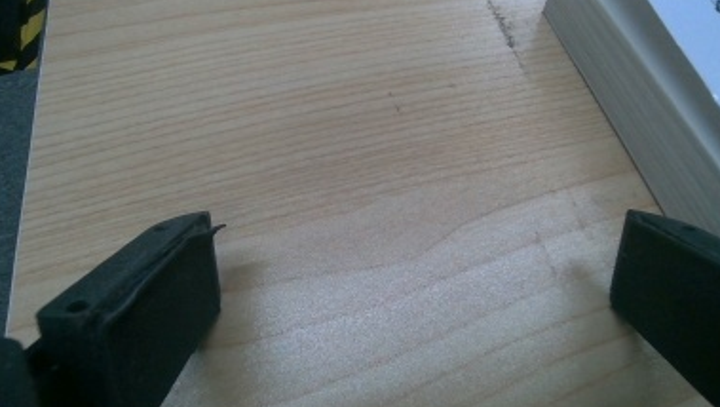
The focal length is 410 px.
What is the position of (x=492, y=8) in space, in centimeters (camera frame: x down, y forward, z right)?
(-6.7, 14.0, 4.6)

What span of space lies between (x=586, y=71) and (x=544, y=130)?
26 millimetres

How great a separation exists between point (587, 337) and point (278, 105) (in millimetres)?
102

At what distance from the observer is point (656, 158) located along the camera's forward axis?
104 millimetres

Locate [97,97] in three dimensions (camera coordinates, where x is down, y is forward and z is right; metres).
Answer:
(-0.033, 0.128, -0.081)

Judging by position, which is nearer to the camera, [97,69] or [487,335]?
[487,335]

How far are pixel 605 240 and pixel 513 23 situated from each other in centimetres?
7.9

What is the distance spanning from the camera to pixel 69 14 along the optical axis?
14.6cm

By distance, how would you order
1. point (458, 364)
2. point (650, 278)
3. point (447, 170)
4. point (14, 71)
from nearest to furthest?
point (650, 278) < point (458, 364) < point (447, 170) < point (14, 71)

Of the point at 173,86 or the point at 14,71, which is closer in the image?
the point at 173,86

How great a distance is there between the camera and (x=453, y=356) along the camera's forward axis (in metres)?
0.09

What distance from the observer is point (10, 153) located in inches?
32.57

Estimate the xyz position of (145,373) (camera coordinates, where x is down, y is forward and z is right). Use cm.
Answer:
(2.6, 6.3, -3.3)

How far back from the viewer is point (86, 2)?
148mm

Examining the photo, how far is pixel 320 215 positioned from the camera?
10.8 centimetres

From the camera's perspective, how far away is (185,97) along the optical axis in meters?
0.13

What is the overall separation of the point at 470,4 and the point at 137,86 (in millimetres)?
113

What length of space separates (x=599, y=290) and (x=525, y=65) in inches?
2.82

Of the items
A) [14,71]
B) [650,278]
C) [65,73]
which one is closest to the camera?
[650,278]

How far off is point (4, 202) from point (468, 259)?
0.96 meters

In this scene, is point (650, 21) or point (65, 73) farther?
point (65, 73)

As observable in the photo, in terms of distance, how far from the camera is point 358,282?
10.0 cm

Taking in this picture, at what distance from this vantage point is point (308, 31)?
0.14 m
